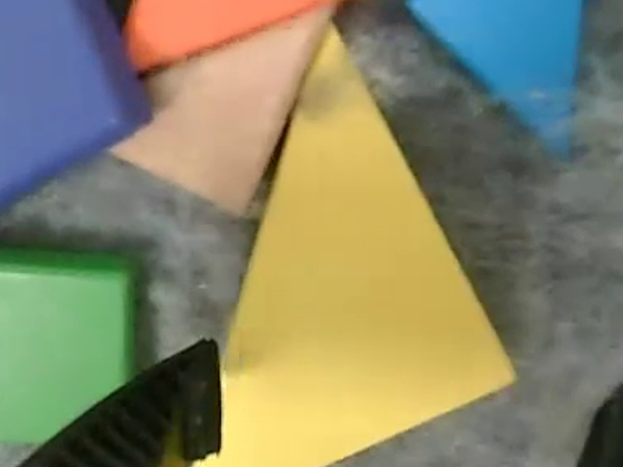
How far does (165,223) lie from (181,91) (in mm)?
27

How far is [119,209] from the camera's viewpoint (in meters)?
0.129

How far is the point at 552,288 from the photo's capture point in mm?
135

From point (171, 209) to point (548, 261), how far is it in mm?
68

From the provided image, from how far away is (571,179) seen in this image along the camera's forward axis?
0.128m

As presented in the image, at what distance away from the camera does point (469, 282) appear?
0.442 feet

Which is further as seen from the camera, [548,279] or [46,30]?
[548,279]

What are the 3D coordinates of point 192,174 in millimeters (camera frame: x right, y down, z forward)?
(-19, -9, 118)

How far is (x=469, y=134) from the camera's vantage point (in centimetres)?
12.6

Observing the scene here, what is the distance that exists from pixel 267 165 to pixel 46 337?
0.049 metres

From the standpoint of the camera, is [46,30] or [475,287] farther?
[475,287]

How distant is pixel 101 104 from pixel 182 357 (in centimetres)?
4.2

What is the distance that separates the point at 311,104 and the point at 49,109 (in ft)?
0.130

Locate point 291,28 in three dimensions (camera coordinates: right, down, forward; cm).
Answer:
(-0.3, -3.1, 11.1)

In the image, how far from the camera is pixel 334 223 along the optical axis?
12.2cm

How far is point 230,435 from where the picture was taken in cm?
13.5

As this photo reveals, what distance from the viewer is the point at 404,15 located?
0.392 ft

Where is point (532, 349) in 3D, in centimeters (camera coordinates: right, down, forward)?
(4.1, 2.2, 13.9)

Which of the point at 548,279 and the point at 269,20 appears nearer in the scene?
the point at 269,20

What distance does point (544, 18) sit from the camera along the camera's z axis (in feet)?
0.380

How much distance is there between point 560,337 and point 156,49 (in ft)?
0.291
